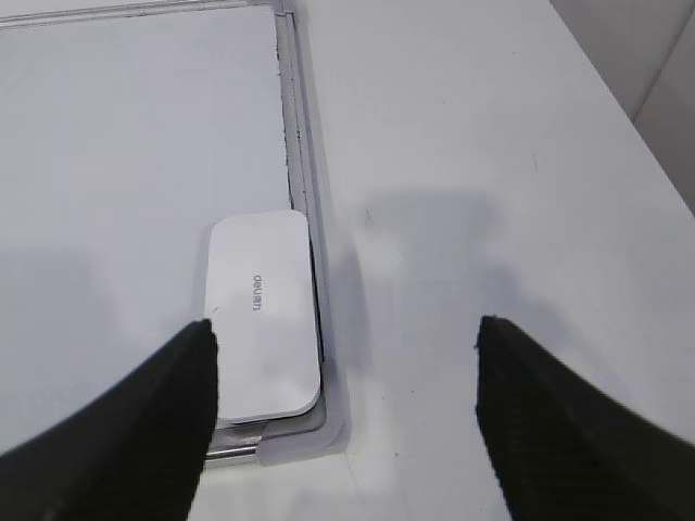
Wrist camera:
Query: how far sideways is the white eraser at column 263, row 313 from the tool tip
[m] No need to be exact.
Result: left: 0.04
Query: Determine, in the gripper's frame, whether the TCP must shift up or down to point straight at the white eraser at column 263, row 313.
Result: down
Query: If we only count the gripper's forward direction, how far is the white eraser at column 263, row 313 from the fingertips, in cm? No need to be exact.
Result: 15
